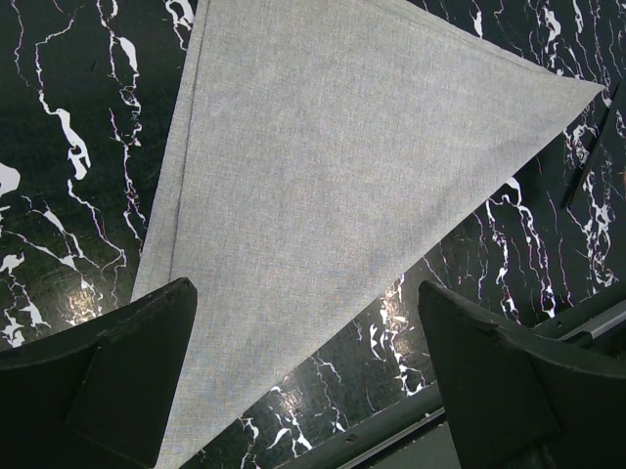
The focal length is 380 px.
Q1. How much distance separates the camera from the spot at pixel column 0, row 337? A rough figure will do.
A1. 26 centimetres

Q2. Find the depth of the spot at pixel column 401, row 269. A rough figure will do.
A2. 37 centimetres

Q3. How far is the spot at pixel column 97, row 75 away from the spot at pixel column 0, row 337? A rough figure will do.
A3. 20 centimetres

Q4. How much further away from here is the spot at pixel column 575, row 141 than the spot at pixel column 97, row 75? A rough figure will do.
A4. 20 centimetres

